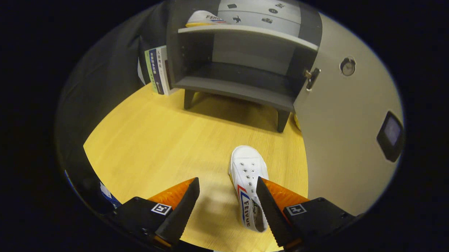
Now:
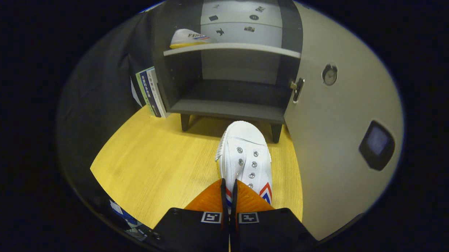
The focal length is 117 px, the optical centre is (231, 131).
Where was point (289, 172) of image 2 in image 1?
[291, 163]
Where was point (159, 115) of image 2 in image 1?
[162, 93]
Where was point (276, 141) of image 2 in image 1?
[280, 131]
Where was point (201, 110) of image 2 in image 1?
[207, 87]
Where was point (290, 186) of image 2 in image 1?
[290, 178]
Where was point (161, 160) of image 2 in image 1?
[157, 138]
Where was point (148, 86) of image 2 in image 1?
[155, 62]
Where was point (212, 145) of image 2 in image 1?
[214, 126]
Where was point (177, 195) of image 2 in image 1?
[169, 178]
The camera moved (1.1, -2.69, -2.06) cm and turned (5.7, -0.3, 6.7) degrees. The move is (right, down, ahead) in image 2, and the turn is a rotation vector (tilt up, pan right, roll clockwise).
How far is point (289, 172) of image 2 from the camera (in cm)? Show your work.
In image 1: (291, 163)
Lens distortion: too large to triangulate
Depth by eye ≈ 31.0 cm
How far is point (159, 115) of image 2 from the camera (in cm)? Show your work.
In image 1: (162, 93)
Lens distortion: too large to triangulate
Depth by eye ≈ 46.3 cm
